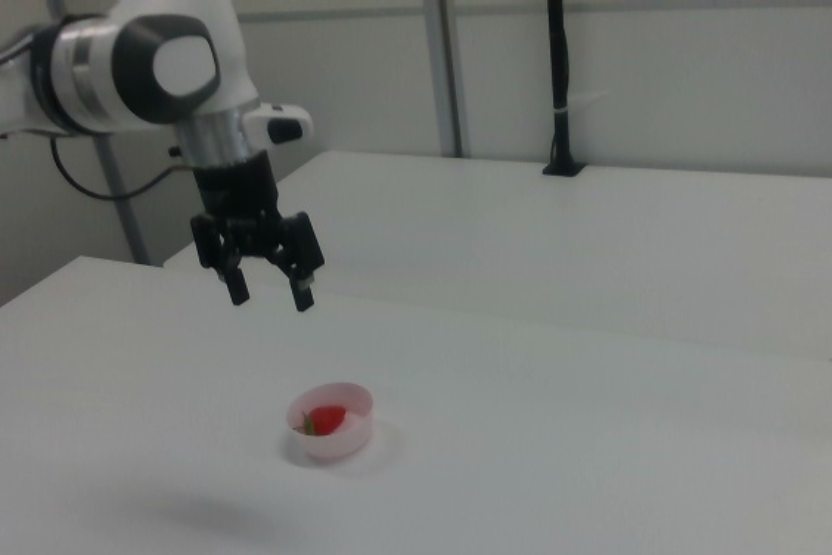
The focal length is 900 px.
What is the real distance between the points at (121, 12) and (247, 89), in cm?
13.2
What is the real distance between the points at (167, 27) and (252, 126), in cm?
12.7
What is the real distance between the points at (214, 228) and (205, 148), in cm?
12.1
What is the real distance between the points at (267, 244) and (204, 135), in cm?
12.7
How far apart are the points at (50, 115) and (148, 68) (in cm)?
11.7
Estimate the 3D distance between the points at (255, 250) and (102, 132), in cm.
19.3
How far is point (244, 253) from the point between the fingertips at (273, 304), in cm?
6.7
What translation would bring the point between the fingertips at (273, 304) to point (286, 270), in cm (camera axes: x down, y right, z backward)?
-3.2, 2.3, 5.5
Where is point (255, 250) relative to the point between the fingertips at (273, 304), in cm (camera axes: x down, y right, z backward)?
-5.4, -1.0, 4.5
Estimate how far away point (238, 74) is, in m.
0.842
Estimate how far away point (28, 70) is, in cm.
77.1
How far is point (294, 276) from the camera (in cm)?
91.6
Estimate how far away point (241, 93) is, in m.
0.844
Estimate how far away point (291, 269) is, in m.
0.913
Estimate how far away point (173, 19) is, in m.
0.766
